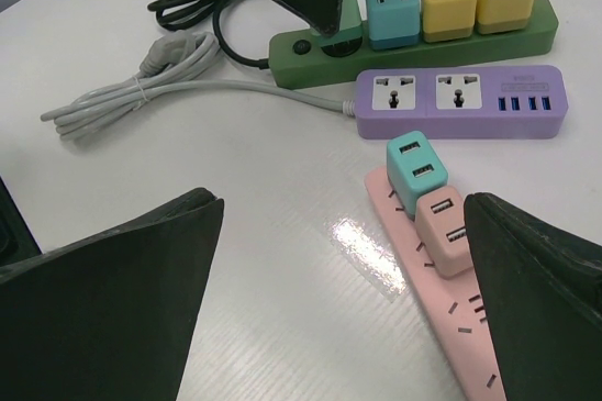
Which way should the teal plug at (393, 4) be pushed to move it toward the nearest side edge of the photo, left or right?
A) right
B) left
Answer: A) right
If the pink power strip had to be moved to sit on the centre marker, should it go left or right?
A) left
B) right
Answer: A) left
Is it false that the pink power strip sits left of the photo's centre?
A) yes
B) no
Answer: A) yes
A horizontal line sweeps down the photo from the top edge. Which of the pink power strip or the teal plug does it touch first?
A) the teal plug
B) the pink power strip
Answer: A) the teal plug
